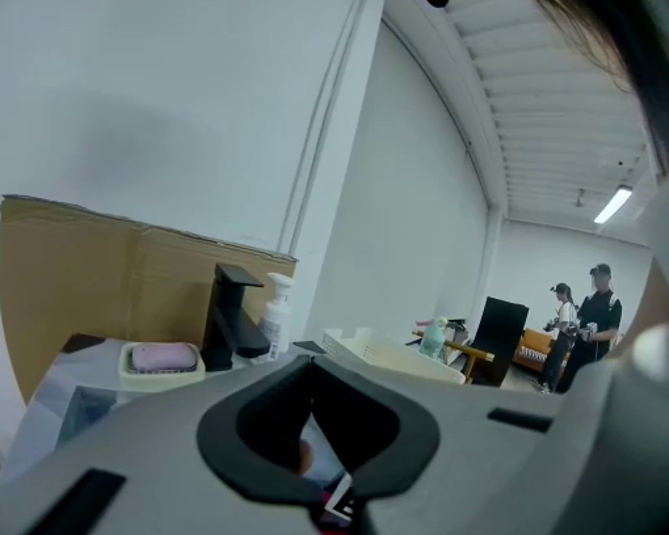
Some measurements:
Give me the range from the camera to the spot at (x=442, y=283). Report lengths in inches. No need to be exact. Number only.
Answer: 72
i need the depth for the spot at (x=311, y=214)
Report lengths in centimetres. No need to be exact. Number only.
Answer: 45
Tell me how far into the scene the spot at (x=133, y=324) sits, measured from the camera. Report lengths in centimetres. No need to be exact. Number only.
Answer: 24
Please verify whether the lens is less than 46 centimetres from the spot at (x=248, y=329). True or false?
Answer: True
